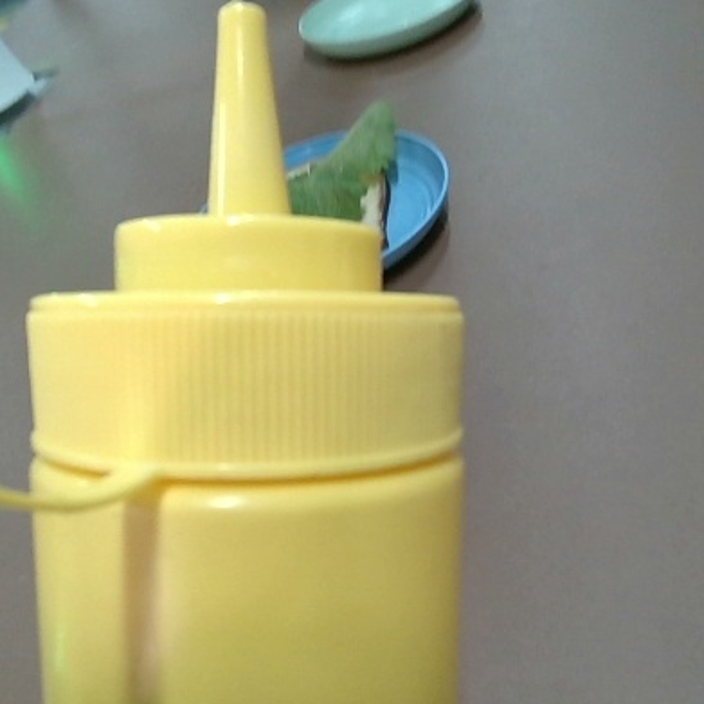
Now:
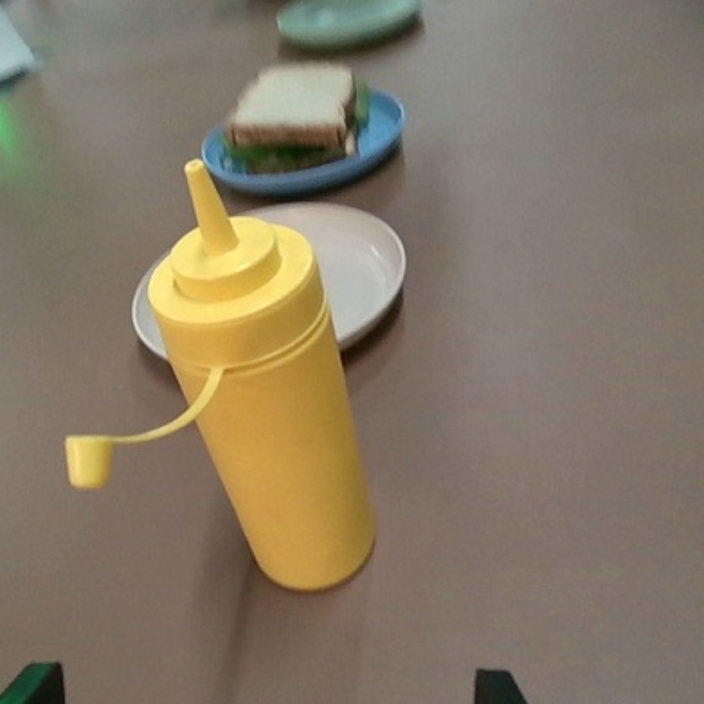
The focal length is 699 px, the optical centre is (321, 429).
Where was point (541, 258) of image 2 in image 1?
[647, 435]
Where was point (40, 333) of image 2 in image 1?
out of view
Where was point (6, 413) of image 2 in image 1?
out of view
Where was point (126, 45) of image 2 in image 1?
[135, 60]
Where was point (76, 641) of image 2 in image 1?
out of view
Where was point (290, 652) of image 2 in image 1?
out of view
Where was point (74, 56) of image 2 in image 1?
[79, 77]
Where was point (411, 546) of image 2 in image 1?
out of view
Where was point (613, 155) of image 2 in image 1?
out of view
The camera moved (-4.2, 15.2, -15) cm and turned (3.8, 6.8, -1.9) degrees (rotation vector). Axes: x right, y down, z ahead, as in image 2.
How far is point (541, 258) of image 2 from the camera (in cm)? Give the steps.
In image 1: (647, 435)
Lens distortion: small
With the camera's turn undone = (647, 435) rotated by (-3.8, -6.8, 1.9) degrees = (551, 489)
Shift in y = 489 − 258 = 231 px
Pixels from centre = 489 − 429 = 60 px
Depth = (focal length × move down − pixels from centre × move ahead) / shift = (699 × 15.2 − 60 × (-15)) / 231 = (10624.8 − (-900)) / 231 = 11524.8 / 231 = 49.9 cm
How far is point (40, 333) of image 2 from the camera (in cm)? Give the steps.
In image 1: out of view, so can't triangulate
Estimated depth ≈ 53.9 cm
